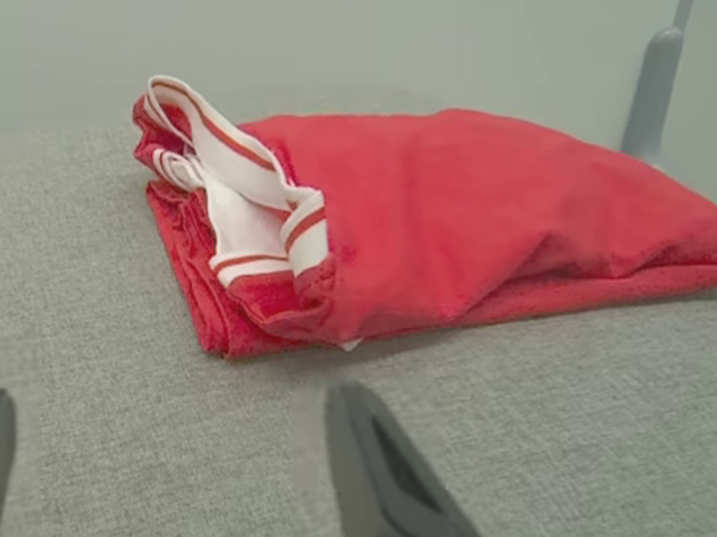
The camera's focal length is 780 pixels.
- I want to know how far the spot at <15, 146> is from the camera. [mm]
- Depth: 415 mm.
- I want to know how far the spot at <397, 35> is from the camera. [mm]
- Depth: 877 mm.
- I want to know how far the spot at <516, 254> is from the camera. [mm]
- Depth: 290 mm.
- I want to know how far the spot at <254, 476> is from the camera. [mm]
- Depth: 220 mm.
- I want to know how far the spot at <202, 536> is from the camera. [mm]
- Depth: 201 mm.
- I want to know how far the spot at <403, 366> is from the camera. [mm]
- Depth: 268 mm.
